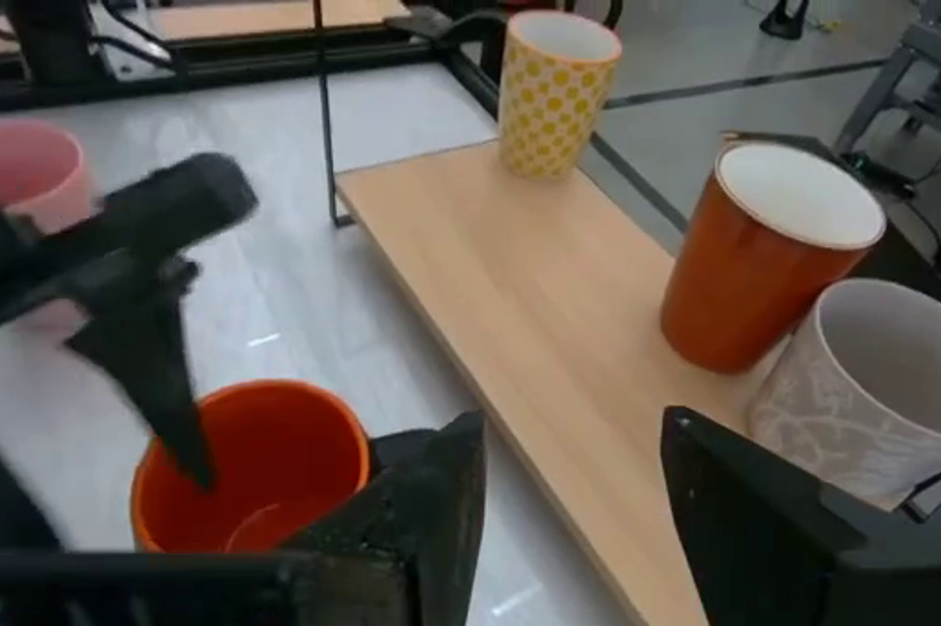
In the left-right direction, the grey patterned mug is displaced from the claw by one hundred thirty-nine millimetres right.
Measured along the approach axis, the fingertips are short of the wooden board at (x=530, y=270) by three hundred five millimetres.
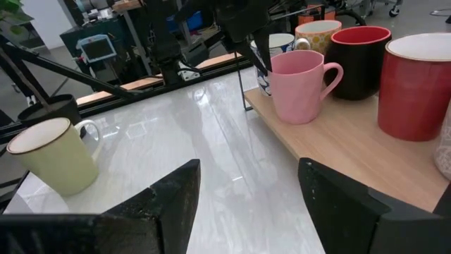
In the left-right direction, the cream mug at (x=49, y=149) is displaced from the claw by two hundred eighty-nine millimetres left.
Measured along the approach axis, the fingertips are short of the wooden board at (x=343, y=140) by two hundred eleven millimetres.
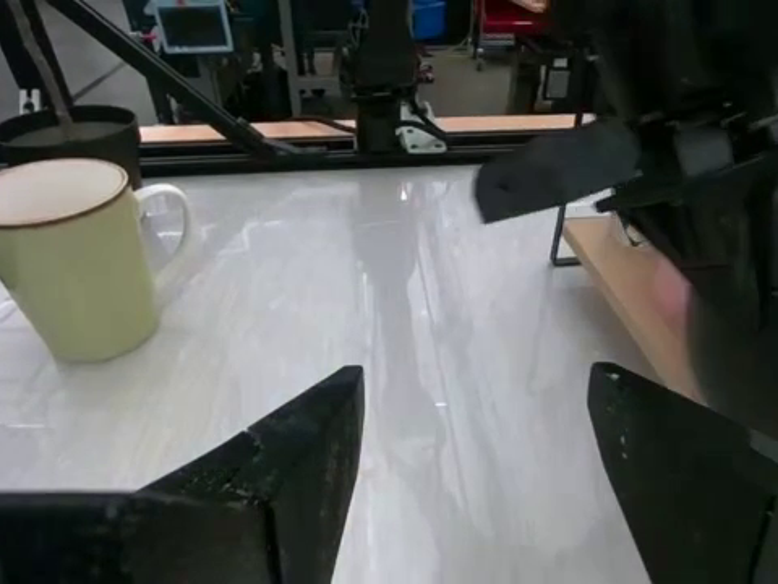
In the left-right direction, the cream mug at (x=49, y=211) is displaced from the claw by two hundred thirty-four millimetres left.
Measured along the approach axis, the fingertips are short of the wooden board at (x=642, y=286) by two hundred fifty-nine millimetres.
